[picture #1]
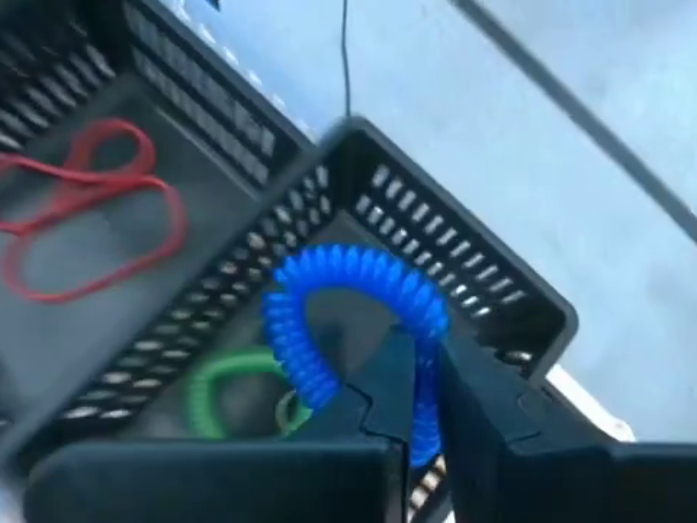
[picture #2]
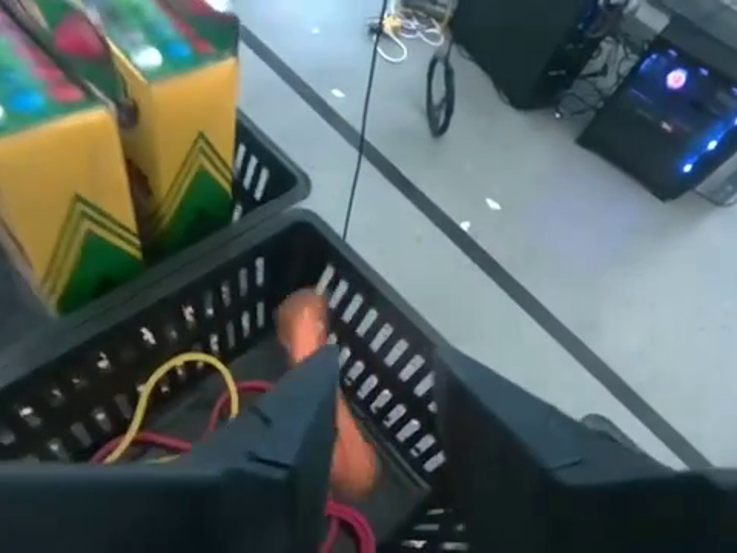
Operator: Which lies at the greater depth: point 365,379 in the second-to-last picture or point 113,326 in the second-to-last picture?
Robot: point 113,326 in the second-to-last picture
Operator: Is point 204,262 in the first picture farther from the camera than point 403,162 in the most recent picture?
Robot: No.
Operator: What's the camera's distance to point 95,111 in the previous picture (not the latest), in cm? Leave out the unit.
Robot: 21.0
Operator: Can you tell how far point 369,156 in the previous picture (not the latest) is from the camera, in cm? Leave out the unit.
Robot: 17.4
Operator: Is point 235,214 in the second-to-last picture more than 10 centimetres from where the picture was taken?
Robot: Yes.
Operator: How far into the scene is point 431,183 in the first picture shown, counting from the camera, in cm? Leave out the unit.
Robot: 16.6
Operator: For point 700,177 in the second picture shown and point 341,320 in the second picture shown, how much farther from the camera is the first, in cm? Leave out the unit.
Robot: 183.4
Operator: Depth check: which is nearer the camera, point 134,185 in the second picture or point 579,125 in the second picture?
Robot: point 134,185 in the second picture
